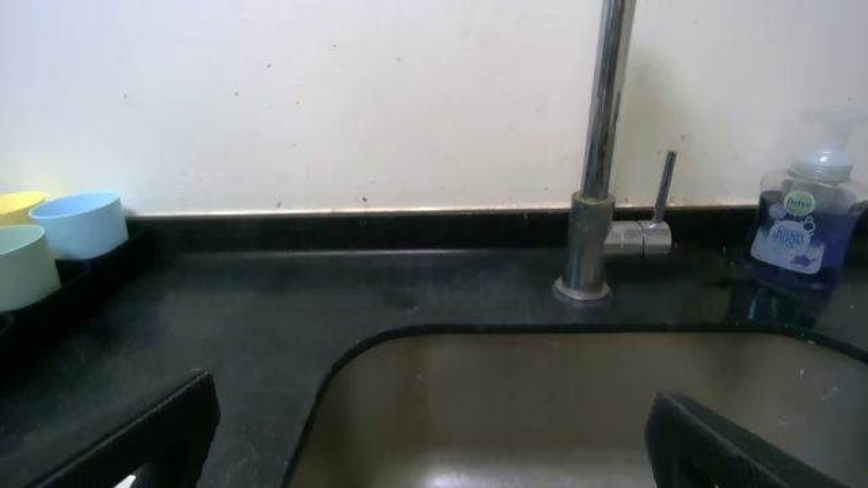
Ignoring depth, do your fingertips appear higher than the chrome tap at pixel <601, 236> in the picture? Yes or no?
no
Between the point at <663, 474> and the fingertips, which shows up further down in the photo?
the point at <663, 474>
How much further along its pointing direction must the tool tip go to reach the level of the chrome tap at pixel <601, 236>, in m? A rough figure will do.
around 0.27 metres
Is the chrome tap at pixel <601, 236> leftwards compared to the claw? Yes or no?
no
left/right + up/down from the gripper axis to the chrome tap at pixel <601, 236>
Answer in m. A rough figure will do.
right 0.14 metres, down 0.09 metres
